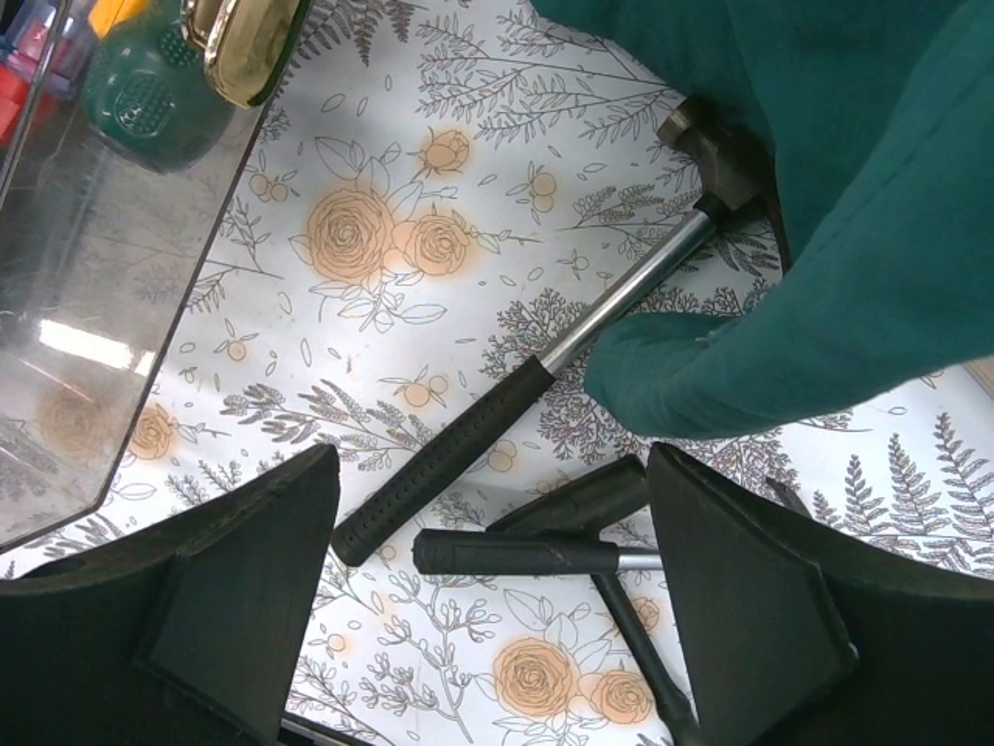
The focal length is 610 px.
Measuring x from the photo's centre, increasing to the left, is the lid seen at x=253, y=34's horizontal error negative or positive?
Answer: positive
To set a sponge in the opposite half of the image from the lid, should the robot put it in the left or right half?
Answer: right
